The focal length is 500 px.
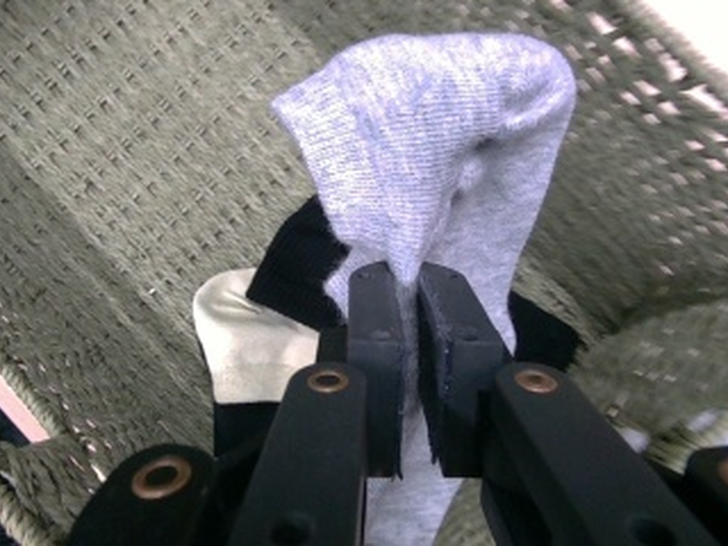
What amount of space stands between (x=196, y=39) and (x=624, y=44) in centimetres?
22.2

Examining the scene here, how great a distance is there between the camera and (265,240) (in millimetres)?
272

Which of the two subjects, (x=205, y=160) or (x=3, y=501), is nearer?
(x=3, y=501)

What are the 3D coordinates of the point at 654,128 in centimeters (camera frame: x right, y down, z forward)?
(11.1, -5.5, 19.0)

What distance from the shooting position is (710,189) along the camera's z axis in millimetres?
189

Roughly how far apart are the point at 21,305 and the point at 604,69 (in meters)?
0.287

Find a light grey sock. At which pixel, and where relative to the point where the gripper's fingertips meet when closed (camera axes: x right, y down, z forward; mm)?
[447,146], offset (8, -31, -17)

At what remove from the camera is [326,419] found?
6.3 cm

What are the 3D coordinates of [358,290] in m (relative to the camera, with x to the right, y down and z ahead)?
(-0.001, 0.003, 0.095)

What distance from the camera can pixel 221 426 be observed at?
0.238m

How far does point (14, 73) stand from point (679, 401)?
0.364 m

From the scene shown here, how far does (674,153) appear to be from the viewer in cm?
19.1

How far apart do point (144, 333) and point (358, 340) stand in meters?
0.225

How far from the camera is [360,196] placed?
0.105 meters

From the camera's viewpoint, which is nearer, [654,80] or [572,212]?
[654,80]

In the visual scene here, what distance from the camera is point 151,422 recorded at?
263mm

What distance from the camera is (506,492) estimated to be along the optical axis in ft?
0.236

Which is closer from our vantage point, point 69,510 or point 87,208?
point 69,510
